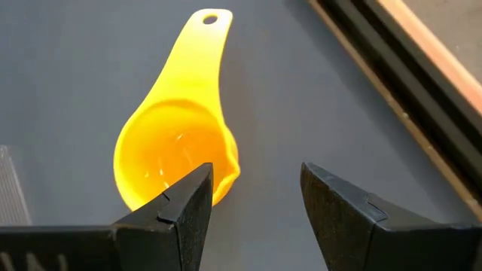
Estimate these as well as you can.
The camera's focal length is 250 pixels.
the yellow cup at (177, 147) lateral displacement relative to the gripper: Left: 50 millimeters.
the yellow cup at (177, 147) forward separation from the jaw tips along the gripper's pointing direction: 47 millimeters.
